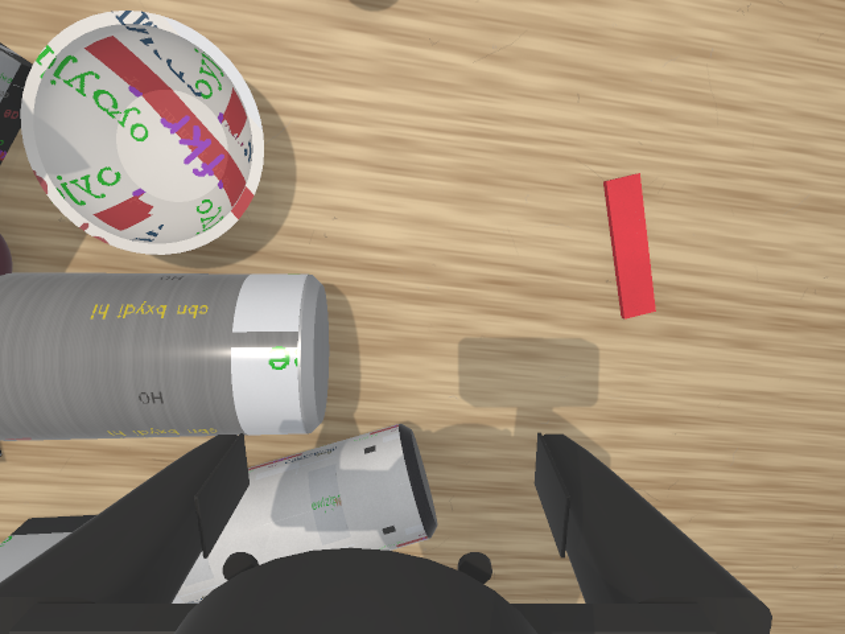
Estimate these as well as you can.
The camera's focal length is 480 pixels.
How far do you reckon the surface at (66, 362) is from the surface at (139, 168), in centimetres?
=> 8.9
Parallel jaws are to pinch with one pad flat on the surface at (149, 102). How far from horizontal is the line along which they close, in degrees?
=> 90
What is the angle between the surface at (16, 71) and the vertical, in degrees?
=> 0
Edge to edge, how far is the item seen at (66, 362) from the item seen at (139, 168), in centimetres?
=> 0.8
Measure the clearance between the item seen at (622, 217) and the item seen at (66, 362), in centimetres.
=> 14.0
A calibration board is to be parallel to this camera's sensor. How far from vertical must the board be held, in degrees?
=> 76
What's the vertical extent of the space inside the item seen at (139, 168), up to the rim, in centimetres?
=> 2.5
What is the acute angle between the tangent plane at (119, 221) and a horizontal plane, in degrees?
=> 60
